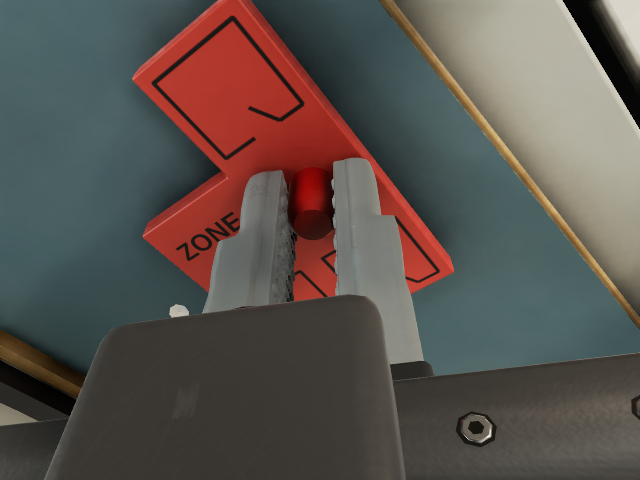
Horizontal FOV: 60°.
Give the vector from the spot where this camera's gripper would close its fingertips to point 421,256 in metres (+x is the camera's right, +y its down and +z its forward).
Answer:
(0.034, 0.019, 0.016)

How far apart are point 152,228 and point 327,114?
65mm

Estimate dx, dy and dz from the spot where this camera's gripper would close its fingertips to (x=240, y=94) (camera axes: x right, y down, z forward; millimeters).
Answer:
(-19, -24, -17)

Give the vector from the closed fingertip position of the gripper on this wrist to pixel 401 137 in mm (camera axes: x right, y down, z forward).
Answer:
(26, -17, 6)

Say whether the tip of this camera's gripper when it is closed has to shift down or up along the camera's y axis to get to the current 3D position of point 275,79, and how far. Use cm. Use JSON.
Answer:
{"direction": "up", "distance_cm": 2.7}

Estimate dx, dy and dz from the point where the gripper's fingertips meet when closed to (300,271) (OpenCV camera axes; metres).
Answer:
(-0.005, 0.024, 0.020)

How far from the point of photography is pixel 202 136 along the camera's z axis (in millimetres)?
149

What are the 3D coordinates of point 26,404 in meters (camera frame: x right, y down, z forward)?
(-0.119, 0.067, 0.223)

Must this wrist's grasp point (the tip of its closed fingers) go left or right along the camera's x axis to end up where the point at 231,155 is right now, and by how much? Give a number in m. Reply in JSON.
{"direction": "left", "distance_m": 0.023}

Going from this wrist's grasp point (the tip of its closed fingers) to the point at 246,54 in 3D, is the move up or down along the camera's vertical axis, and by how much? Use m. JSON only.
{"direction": "up", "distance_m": 0.032}

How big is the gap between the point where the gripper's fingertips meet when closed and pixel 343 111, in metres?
0.026

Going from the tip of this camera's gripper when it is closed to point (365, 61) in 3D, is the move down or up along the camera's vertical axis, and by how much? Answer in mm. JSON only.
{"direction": "up", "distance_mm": 36}

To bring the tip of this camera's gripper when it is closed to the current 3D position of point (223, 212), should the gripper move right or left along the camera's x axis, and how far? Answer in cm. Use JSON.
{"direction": "left", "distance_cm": 2.7}

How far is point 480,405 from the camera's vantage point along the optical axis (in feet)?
0.229

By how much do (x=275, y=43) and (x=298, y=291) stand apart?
0.082 meters

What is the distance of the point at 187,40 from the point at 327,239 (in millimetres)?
70

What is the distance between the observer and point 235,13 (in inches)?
5.09

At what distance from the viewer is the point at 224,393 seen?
0.051 m

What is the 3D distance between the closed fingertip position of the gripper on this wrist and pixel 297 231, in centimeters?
1.7

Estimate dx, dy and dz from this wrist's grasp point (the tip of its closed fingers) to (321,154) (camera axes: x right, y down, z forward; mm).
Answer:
(2, -10, -6)
